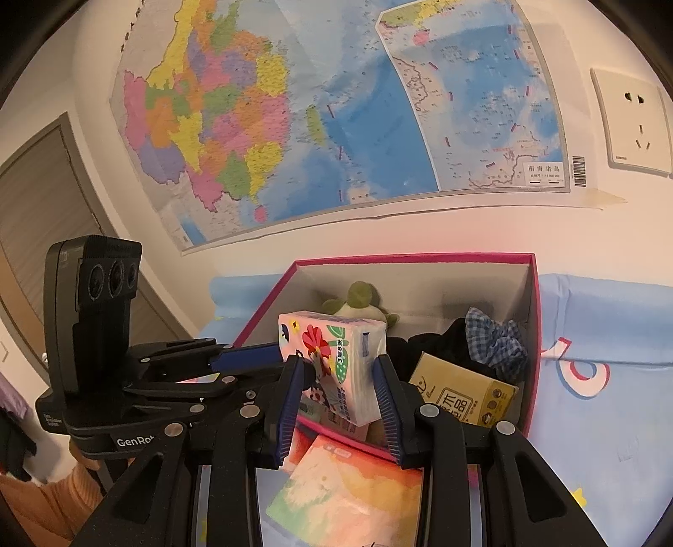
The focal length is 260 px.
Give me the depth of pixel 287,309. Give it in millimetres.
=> Around 331 millimetres.
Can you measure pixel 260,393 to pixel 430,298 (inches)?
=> Around 8.8 inches.
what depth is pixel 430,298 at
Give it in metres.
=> Around 0.270 metres.
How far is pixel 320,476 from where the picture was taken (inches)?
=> Around 6.4 inches.
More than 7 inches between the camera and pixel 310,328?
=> No.
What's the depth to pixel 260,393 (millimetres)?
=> Around 91 millimetres.
